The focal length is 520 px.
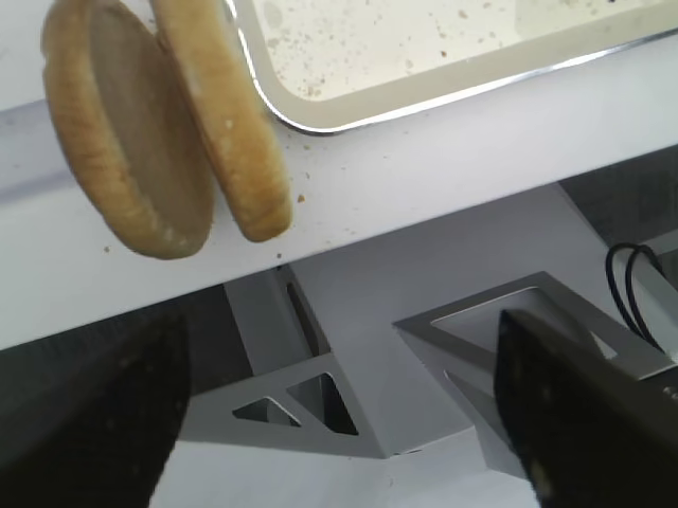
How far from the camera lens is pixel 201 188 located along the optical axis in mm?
187

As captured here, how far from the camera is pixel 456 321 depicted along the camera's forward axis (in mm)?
469

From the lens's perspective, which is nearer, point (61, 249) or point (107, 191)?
point (107, 191)

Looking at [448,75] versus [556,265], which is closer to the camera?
[448,75]

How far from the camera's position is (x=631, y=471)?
6.9 cm

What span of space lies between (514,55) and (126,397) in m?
0.205

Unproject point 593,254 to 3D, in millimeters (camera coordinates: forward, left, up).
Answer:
(519, -252, -25)

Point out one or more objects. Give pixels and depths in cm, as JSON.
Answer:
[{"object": "bun halves", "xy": [164, 118], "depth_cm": 17.1}]

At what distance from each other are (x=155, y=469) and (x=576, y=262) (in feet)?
1.618

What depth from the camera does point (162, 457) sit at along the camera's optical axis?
0.344 feet

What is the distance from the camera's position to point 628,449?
0.227ft

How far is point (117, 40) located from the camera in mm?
151

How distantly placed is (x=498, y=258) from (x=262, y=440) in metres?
0.326

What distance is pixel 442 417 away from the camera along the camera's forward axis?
0.421 m

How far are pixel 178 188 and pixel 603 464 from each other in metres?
0.134

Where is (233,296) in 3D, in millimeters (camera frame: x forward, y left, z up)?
(806, 166, -104)

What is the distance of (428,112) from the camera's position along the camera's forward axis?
23.9 cm
